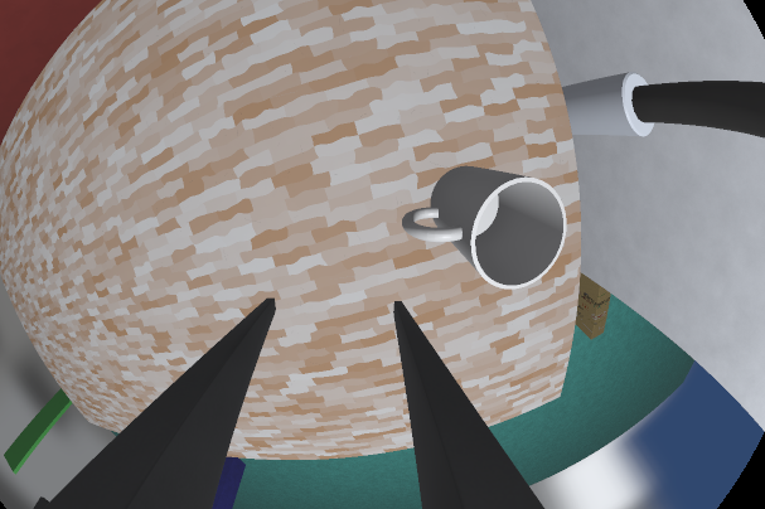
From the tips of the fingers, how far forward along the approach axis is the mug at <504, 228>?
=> 13 cm
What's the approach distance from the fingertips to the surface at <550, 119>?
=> 16 cm
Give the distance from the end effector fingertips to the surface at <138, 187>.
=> 32 cm
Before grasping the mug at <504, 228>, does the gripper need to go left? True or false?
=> false
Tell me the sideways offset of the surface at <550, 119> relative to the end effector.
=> right 22 cm
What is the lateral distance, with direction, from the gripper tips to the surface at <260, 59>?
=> left 9 cm
